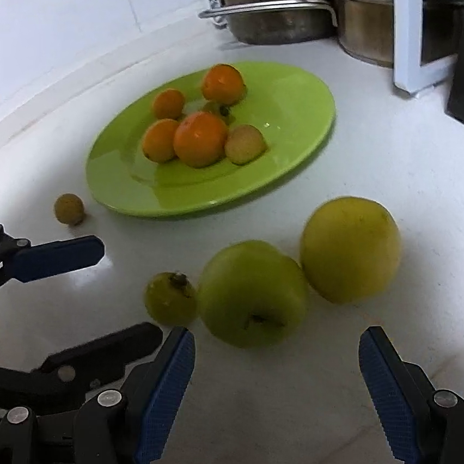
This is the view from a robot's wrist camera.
Seen from the camera, the offset of the small brown fruit seen at (68,208) from the small green tomato seen at (172,297) is 4.5 inches to the left, 2.1 inches up and 2.7 inches forward.
If the small brown fruit seen at (68,208) were picked up and set down at the green apple, it would have traveled across the image to the right.
As the camera sees it, getting the yellow round fruit seen at (351,248) to the small green tomato seen at (172,297) takes a move of 3.3 inches to the left, 1.0 inches down and 0.8 inches forward.
In this picture, the small brown fruit seen at (68,208) is positioned, with respect to the lime-green plate seen at (298,112), to the left.
The vertical direction in the picture that takes the lime-green plate seen at (298,112) to the small brown fruit seen at (68,208) is down.
